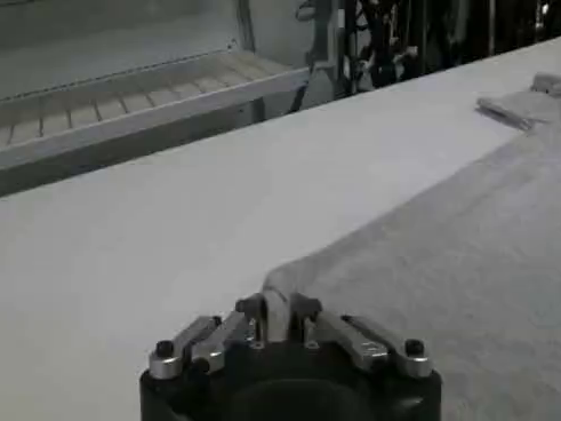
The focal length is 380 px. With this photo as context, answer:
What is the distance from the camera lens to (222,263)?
274 millimetres

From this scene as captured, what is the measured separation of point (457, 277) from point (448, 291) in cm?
1.3

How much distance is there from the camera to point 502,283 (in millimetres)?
225

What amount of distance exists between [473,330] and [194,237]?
7.93 inches

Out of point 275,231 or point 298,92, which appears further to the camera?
point 298,92

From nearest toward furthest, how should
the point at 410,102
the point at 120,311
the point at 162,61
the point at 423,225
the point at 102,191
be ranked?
the point at 120,311
the point at 423,225
the point at 102,191
the point at 410,102
the point at 162,61

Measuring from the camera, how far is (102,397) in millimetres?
192

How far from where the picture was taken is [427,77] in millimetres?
576

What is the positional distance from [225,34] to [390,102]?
0.792 m

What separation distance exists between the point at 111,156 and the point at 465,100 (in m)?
0.944

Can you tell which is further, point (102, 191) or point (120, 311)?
point (102, 191)

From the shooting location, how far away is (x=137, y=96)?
876mm

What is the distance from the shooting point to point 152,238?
1.000 ft

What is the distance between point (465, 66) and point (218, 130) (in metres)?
0.783

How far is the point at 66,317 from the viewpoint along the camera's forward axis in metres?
0.240

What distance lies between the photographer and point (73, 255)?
0.294m

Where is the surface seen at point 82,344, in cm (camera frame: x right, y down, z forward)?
(-12.1, 8.2, 22.1)

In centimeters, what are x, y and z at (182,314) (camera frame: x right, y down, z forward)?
(-6.3, 6.6, 23.7)

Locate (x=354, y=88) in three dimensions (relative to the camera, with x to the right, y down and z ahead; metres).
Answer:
(0.207, -0.342, 1.082)

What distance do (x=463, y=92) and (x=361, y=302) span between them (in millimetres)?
412

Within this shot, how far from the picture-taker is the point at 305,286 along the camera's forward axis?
23.0cm

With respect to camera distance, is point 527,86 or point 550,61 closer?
point 527,86

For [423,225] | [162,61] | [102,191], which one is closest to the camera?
[423,225]
